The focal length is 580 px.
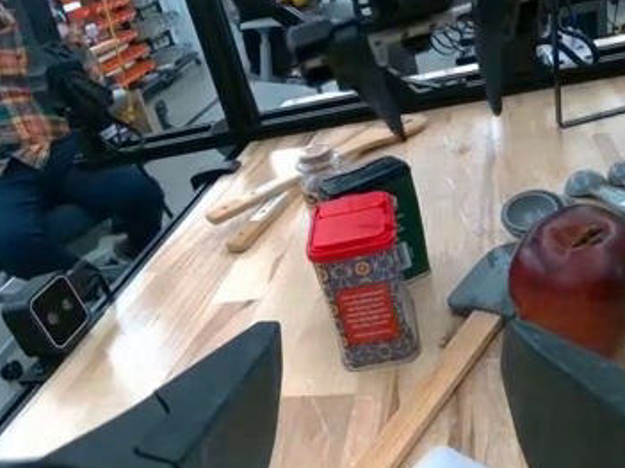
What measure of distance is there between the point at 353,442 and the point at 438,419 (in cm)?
4.4

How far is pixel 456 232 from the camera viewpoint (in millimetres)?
439

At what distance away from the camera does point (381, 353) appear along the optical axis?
324 millimetres

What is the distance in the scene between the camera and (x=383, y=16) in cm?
40.0

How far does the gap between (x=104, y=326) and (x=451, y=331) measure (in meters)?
0.27

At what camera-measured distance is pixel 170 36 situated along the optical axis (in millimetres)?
4326

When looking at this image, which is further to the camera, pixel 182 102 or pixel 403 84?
pixel 182 102

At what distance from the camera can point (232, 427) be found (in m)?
0.07

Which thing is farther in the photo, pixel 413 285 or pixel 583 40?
pixel 583 40

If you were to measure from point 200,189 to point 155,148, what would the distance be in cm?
20.9

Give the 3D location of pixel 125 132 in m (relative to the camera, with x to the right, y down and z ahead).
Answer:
(-0.282, -0.153, 0.899)

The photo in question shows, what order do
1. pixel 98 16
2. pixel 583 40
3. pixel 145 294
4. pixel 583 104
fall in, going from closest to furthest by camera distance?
pixel 145 294 < pixel 583 104 < pixel 583 40 < pixel 98 16

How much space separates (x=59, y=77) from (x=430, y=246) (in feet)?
2.10

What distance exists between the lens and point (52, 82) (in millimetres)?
831

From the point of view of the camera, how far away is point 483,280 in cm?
36.6

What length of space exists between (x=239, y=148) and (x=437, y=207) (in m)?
0.40

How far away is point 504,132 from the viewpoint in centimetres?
59.5

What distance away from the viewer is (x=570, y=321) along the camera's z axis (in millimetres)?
253

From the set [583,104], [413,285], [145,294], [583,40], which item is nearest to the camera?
[413,285]

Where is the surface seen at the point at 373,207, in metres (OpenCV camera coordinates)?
(0.034, -0.015, 0.320)

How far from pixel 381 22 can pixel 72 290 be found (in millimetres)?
303

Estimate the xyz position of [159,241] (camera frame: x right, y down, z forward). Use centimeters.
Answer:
(-15.1, 0.8, 58.3)

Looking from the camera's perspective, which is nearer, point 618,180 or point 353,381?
point 353,381
